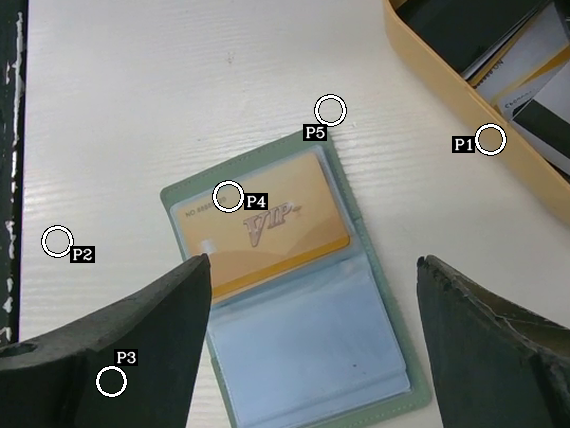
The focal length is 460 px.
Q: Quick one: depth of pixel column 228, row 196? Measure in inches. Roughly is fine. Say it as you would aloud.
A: Ten inches.
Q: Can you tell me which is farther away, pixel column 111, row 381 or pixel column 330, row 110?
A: Pixel column 330, row 110.
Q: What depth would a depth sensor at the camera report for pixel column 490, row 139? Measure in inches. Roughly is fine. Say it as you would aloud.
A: Nine inches.
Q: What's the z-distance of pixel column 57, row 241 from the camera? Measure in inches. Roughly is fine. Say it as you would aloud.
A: Eleven inches.
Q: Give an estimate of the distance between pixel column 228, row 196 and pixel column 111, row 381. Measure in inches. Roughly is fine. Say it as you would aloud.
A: Seven inches.
